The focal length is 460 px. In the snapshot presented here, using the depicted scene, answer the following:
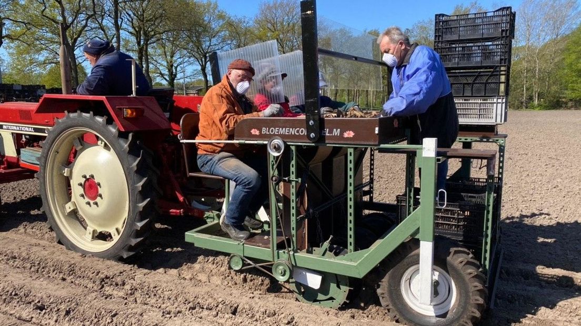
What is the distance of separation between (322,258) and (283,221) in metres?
0.42

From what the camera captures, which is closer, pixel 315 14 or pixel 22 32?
pixel 315 14

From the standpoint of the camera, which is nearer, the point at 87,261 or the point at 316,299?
the point at 316,299

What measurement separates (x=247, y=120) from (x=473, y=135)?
7.84ft

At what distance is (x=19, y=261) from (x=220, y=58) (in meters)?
2.55

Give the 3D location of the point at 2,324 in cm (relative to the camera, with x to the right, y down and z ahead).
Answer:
(-186, 105, 298)

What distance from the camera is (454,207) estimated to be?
322 centimetres

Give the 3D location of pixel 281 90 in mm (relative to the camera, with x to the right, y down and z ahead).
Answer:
(-68, -566, 3604)

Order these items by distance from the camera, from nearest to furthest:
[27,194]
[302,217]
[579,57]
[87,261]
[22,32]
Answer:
1. [302,217]
2. [87,261]
3. [27,194]
4. [22,32]
5. [579,57]

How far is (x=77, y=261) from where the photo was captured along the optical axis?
4.04 metres

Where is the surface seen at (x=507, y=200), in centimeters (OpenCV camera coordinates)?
(291, 50, 617)

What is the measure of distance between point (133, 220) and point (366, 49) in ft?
8.19

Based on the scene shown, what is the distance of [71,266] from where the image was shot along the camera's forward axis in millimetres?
3916

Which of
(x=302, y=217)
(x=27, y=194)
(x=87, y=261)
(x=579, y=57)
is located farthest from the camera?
(x=579, y=57)

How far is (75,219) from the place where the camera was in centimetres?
449

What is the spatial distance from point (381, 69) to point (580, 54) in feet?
145

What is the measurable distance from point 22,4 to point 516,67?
36820 millimetres

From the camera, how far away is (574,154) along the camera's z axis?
999cm

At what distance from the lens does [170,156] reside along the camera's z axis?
14.4 ft

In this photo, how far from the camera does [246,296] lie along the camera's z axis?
344 centimetres

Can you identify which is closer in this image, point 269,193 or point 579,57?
point 269,193

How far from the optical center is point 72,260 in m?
4.04

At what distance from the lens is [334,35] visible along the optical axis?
3.42 meters
